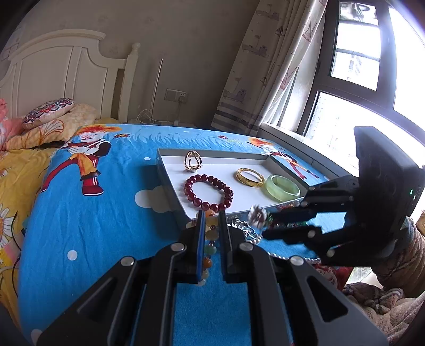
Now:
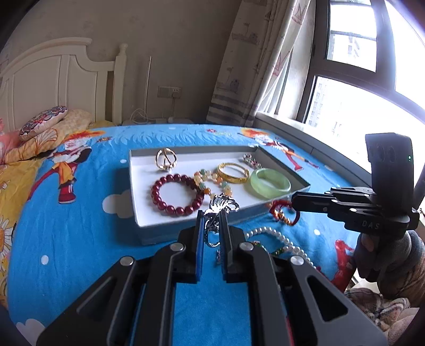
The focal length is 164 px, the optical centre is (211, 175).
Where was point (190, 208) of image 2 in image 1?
[224, 206]
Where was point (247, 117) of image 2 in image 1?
[252, 127]
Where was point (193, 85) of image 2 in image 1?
[200, 91]
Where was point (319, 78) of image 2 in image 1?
[321, 93]
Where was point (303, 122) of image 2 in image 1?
[303, 134]
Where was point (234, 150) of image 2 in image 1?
[247, 157]
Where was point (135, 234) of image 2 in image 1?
[177, 228]
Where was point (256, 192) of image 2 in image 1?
[271, 195]
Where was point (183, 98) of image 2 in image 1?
[189, 103]
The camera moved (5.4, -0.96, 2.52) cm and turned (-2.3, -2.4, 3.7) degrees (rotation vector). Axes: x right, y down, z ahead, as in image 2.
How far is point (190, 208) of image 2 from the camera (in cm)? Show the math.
Match in image 1: (224, 206)
Lens distortion: small
Corrected for the turn = (224, 206) rotated by (2.3, 2.4, -3.7) degrees = (233, 198)
Parallax in x = 233 - 190 = 43 px
Pixels from centre = 233 - 211 = 22 px
Depth = (focal length * move right - pixels from centre * move ahead) / parallax = (164 * 5.4 - 22 * 2.52) / 43 = (885.6 - 55.44) / 43 = 830.16 / 43 = 19.3 cm
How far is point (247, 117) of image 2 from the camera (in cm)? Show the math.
Match in image 1: (252, 127)
Lens distortion: small
Corrected for the turn = (252, 127) rotated by (2.3, 2.4, -3.7) degrees = (256, 116)
Parallax in x = 256 - 247 = 9 px, too small to triangulate
Estimated depth ≈ 81.7 cm
